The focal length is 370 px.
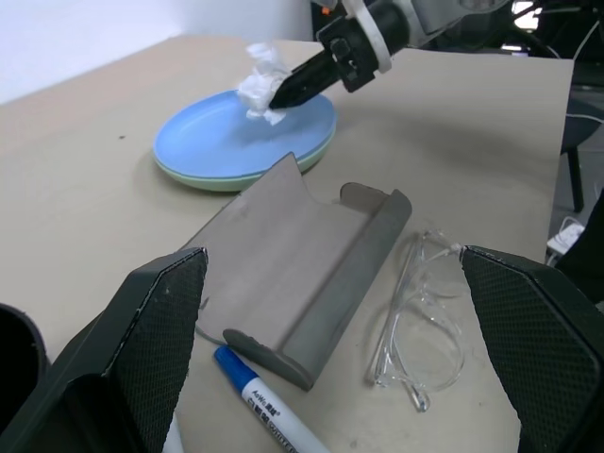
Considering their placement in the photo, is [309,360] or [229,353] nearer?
[309,360]

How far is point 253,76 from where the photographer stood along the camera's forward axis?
35.2 cm

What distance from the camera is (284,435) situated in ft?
0.581

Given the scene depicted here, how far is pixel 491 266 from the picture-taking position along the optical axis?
8.7cm

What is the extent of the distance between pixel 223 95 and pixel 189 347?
1.399 feet

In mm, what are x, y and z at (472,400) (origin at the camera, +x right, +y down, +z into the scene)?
(91, 90, 190)

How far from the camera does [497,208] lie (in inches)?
11.91

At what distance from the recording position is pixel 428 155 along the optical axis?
369 millimetres

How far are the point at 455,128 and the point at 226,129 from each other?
0.258m

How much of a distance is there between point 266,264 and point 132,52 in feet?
2.430

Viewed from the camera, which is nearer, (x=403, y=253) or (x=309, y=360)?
(x=309, y=360)

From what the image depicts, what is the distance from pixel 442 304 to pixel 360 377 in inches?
2.91

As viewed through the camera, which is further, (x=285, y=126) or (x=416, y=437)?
(x=285, y=126)

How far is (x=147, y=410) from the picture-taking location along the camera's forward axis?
0.067 m

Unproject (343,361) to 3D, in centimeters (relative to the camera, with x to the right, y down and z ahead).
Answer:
(2.6, 7.8, 21.3)

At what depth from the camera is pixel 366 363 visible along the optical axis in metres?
0.211

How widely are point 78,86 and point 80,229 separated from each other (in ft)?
1.523

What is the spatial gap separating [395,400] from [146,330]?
167 millimetres

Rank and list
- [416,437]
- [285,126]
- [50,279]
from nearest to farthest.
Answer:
1. [416,437]
2. [50,279]
3. [285,126]

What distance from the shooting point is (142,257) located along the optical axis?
30.1 cm

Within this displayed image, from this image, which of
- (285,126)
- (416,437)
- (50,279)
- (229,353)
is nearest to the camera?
(416,437)

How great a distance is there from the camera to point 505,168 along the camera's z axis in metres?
0.342

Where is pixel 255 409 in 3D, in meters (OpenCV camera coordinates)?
(-0.022, 0.095, 0.192)
